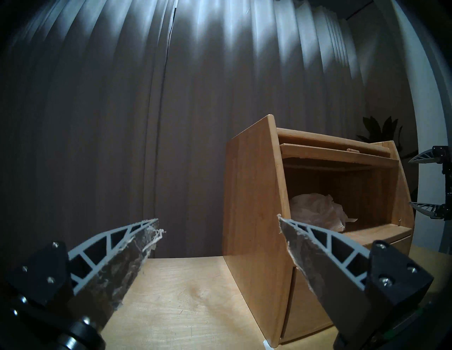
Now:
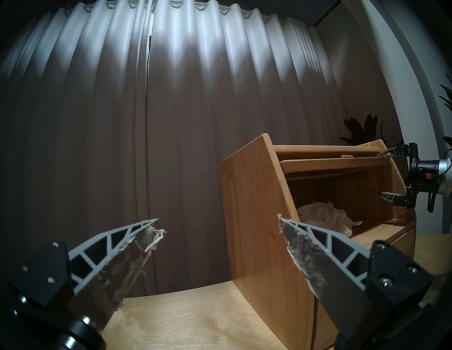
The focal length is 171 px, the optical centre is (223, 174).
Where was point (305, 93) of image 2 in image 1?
[328, 85]
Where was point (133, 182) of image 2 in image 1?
[143, 152]
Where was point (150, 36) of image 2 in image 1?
[175, 8]
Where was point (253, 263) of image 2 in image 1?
[242, 241]
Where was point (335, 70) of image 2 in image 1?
[363, 67]
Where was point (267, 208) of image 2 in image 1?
[260, 189]
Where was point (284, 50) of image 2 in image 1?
[312, 37]
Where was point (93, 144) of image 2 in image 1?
[108, 111]
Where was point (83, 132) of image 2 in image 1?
[99, 98]
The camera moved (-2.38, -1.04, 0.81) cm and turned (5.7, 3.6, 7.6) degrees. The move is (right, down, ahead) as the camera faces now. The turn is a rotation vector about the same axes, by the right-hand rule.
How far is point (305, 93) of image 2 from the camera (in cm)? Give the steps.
Match in image 1: (328, 85)
Lens distortion: too large to triangulate
Depth: about 153.0 cm
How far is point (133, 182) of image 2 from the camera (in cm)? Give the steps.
Match in image 1: (143, 152)
Lens distortion: small
Without the rotation = (143, 152) rotated by (-5.7, -3.6, -7.6) degrees = (129, 180)
Shift in x = 129 - 133 = -4 px, too small to triangulate
Depth: about 97.8 cm
